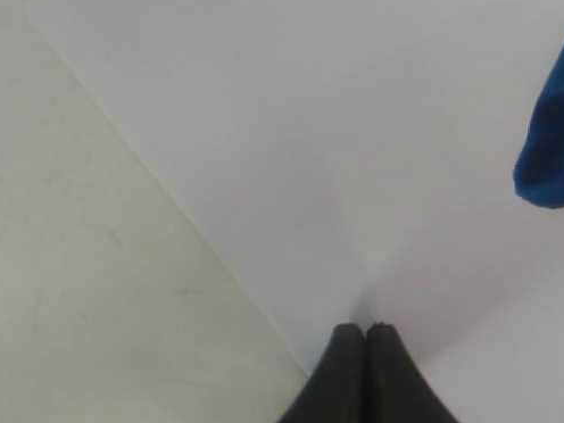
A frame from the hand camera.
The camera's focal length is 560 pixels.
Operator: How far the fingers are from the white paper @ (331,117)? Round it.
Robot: 5 cm
